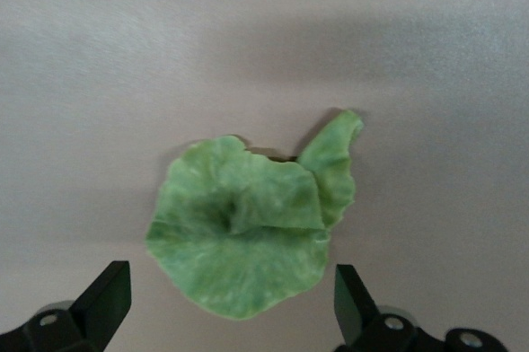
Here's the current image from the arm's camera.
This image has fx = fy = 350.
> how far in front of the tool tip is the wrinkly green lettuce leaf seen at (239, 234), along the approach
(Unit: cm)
4.5 centimeters.
